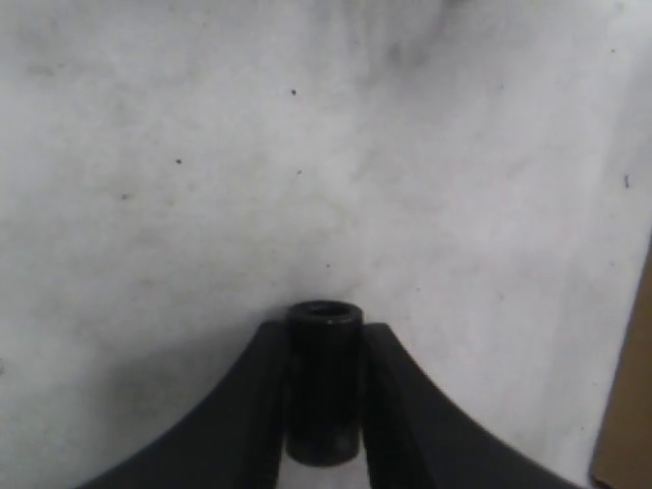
| true distance the point at <579, 117> to the short black sleeve at <323, 383> | 11 centimetres. |
| true distance the point at <434, 404> to the box at <627, 409> | 10 centimetres. |
| point-to-point distance the point at <109, 93>–the point at <121, 393> | 6 centimetres. |
| the short black sleeve at <323, 383> depth from viewpoint | 10 centimetres. |
| the point at <517, 96> depth (from camera) | 14 centimetres. |
| the box at <627, 409> distance to camera | 15 centimetres. |
| sensor-to-point at <13, 62> distance | 10 centimetres. |
| nearest pick (the point at <579, 117>, the point at <121, 393>) | The point at <121, 393>. |
